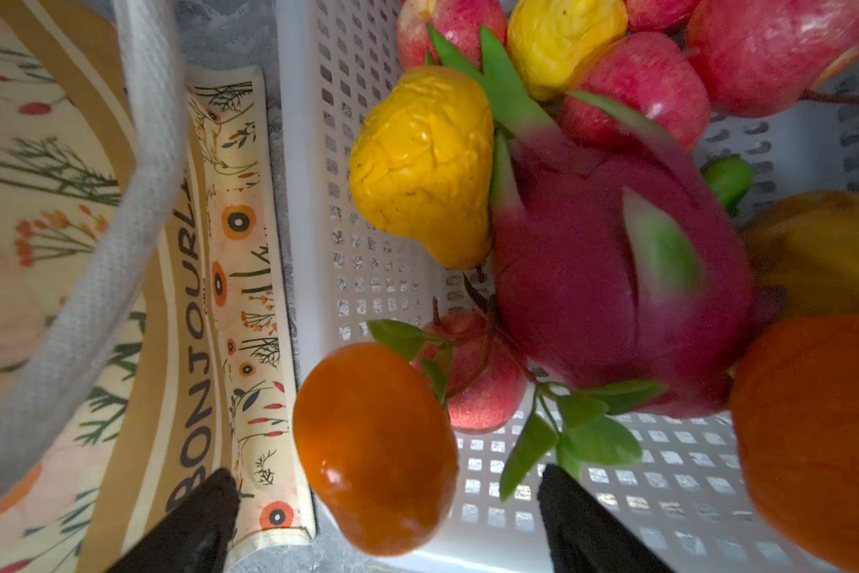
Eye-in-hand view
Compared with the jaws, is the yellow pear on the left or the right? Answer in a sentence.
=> Relative to the gripper, the yellow pear is on the right.
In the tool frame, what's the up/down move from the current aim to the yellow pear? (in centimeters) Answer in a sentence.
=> In the wrist view, the vertical jog that puts the tool tip in line with the yellow pear is 7.0 centimetres up.
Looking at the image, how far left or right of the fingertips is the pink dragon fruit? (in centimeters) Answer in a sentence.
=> The arm's lateral step to align the jaws with the pink dragon fruit is 7.4 centimetres right.
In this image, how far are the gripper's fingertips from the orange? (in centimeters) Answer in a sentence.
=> Right now, the orange is 1.1 centimetres from the gripper tips.
